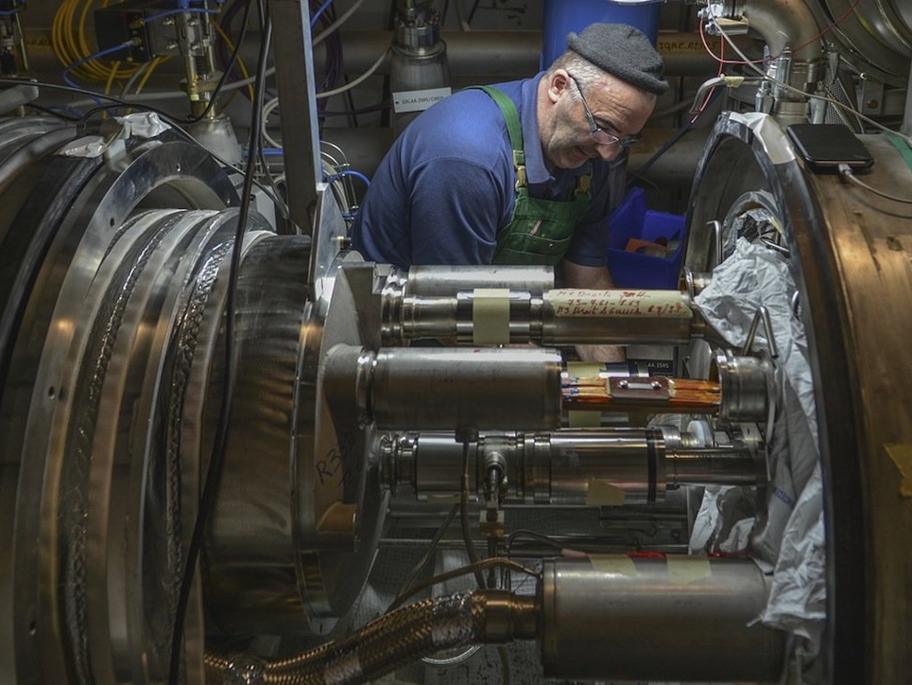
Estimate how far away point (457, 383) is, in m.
1.003
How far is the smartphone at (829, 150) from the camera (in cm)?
101.9
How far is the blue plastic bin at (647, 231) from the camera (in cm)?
248.0
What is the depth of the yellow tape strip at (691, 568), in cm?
96.0
